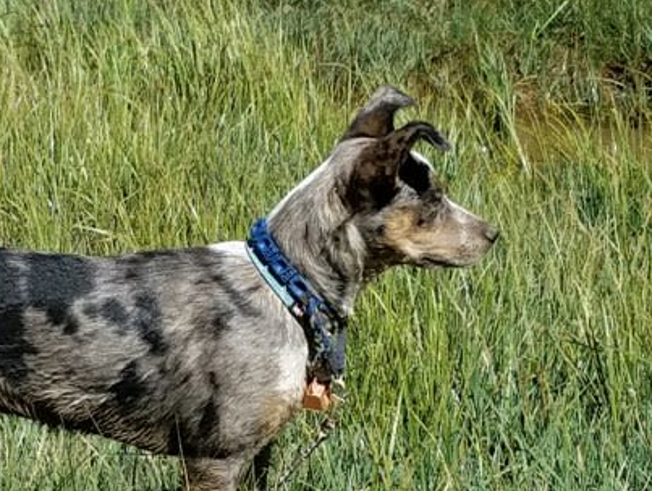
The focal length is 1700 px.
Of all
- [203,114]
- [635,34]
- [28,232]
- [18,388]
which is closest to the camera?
[18,388]

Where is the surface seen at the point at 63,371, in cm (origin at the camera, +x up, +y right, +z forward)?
(-33, -69, 446)

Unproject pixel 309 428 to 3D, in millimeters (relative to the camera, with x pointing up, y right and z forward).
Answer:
(-554, -49, 5148)

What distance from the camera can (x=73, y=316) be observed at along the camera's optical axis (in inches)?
176

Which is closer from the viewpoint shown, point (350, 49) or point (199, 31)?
point (199, 31)

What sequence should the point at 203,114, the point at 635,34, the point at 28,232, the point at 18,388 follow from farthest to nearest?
the point at 635,34, the point at 203,114, the point at 28,232, the point at 18,388

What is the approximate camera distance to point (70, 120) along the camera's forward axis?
695 cm

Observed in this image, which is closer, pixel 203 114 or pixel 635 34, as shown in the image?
pixel 203 114

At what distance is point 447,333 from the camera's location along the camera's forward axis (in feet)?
17.7

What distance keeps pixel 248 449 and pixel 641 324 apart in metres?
1.48

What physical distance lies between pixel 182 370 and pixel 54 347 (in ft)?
1.14

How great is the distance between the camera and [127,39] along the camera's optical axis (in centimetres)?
791

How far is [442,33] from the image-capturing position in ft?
30.8

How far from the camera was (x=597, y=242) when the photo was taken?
5.87 metres

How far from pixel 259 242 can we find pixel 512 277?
1.31 metres

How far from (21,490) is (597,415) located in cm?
173

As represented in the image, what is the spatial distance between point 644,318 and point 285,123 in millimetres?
2372

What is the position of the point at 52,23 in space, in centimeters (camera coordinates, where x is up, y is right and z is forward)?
(110, -135, 837)

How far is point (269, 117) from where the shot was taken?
7381 mm

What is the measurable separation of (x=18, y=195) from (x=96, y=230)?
18.7 inches

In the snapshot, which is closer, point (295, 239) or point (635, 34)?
point (295, 239)

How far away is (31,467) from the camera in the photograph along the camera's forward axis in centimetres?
484

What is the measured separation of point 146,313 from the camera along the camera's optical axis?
14.9 ft
